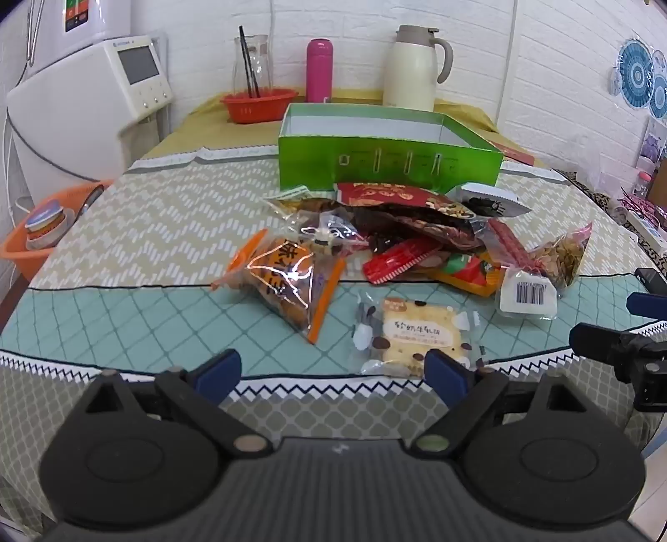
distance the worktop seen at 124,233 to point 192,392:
12 inches
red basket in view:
yes
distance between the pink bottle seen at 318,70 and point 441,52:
14 inches
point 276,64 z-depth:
26 inches
